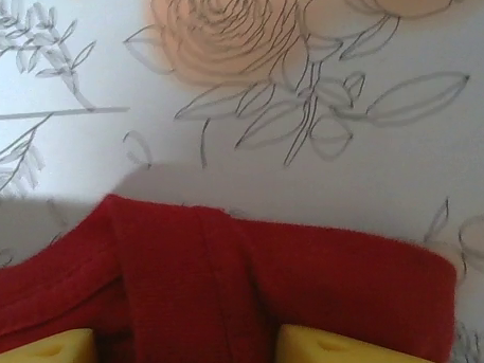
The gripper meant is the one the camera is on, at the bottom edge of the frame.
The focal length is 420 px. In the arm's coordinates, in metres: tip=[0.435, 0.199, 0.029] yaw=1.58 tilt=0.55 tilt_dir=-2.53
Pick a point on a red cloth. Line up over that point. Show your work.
Red cloth: pixel (184, 290)
Where the gripper would land: (189, 346)
Error right in the picture: about 0.000 m
Error up in the picture: about 0.014 m
Picture right, in the arm's axes = (cos(yaw), sin(yaw)) = (cos(1.58), sin(1.58)) = (-0.009, 1.000)
Picture up, in the arm's axes = (-sin(yaw), cos(yaw)) = (-1.000, -0.009)
Move = error right * picture right + error up * picture up = 0.000 * (-0.009, 1.000) + 0.014 * (-1.000, -0.009) = (-0.014, 0.000) m
Goal = tip + move = (0.435, 0.199) + (-0.014, 0.000) = (0.421, 0.199) m
Distance to move = sqrt((-0.014)^2 + 0.000^2) = 0.014 m
Already lined up (within 0.02 m)? 0.014 < 0.02, so yes
